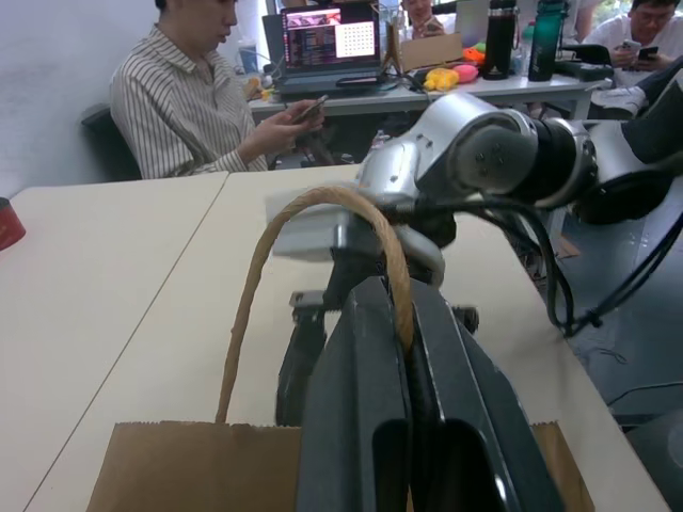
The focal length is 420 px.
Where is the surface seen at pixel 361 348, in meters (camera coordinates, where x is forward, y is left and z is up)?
(0.066, -0.003, -0.014)

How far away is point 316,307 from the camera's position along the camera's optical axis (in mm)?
237

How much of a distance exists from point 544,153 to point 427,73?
0.997 m

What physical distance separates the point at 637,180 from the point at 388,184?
17.7 centimetres

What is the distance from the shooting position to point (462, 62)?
46.83 inches

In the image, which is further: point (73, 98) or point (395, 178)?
point (73, 98)

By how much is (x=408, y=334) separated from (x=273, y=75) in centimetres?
141.0

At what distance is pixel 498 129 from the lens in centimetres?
27.1

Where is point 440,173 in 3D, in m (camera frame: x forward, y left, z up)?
(0.274, -0.063, 0.055)

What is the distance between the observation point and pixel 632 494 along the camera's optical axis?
262mm

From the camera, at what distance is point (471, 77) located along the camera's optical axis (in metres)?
1.150

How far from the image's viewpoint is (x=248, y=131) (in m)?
1.041

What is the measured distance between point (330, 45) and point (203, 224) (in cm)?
87.2

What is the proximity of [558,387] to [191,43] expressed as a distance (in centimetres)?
94.1

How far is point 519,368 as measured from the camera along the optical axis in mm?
350

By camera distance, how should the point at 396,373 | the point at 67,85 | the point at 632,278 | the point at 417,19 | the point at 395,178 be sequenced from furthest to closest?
the point at 417,19 → the point at 67,85 → the point at 632,278 → the point at 395,178 → the point at 396,373

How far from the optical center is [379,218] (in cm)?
8.9

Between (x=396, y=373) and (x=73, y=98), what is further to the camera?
(x=73, y=98)

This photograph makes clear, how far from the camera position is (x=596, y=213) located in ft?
1.038

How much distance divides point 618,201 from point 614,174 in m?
0.022

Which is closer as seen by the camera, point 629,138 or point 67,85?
point 629,138

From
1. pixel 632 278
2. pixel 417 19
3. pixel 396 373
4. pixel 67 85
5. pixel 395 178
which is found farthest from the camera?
pixel 417 19

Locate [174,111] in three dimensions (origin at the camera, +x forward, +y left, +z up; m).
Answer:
(0.874, 0.350, 0.304)
